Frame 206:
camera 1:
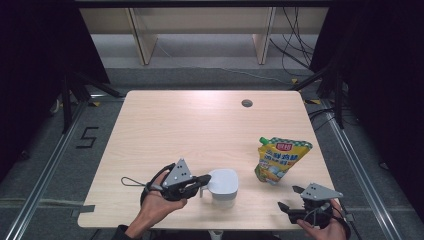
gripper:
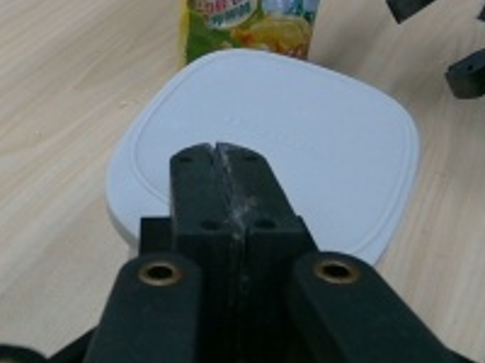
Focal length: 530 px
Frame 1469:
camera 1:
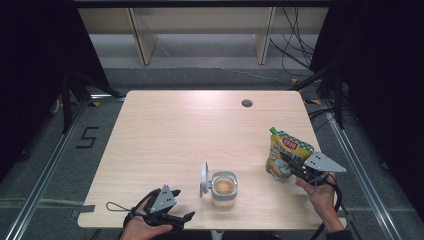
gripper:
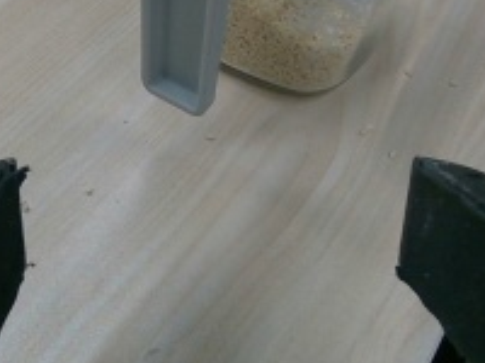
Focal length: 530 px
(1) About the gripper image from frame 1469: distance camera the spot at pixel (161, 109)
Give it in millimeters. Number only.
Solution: 179
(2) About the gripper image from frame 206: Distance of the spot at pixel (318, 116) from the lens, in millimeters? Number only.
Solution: 151
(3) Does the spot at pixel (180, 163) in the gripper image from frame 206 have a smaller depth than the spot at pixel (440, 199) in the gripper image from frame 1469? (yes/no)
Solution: No.
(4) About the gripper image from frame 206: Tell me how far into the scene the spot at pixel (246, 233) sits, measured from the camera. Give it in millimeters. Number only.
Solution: 83
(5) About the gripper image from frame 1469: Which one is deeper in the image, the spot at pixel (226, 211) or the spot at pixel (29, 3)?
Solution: spot at pixel (29, 3)
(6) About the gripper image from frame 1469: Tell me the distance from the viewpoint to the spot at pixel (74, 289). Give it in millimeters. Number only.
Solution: 144
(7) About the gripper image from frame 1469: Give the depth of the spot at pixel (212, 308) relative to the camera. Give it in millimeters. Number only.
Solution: 147
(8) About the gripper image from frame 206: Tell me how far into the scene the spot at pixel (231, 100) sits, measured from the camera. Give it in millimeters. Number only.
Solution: 154
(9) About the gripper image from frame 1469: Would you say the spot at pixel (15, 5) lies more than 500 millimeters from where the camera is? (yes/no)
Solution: No.
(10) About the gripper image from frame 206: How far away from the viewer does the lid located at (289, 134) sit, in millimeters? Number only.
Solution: 143
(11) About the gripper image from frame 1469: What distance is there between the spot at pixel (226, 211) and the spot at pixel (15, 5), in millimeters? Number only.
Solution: 123
